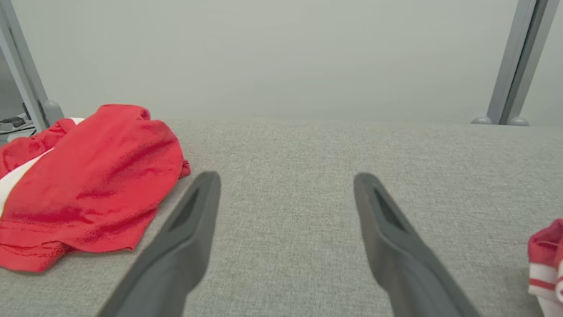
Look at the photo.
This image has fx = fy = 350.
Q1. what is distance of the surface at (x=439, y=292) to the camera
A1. about 6.2 cm

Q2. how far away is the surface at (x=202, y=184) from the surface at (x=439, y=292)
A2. about 6.4 cm

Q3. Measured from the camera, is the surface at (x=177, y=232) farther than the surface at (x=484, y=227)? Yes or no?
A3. no

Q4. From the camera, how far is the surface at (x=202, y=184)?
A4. about 9.8 cm

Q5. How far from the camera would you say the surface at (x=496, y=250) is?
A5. about 22.0 cm

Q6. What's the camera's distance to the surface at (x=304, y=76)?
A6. about 68.6 cm

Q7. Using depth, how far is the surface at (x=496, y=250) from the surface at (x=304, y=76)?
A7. about 52.4 cm

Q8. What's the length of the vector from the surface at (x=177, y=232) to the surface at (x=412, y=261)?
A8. about 5.2 cm

